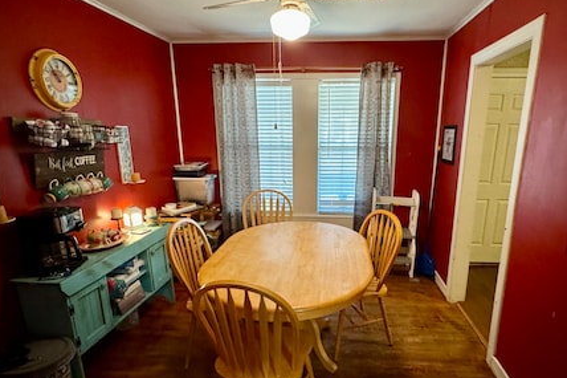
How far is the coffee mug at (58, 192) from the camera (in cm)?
199.5
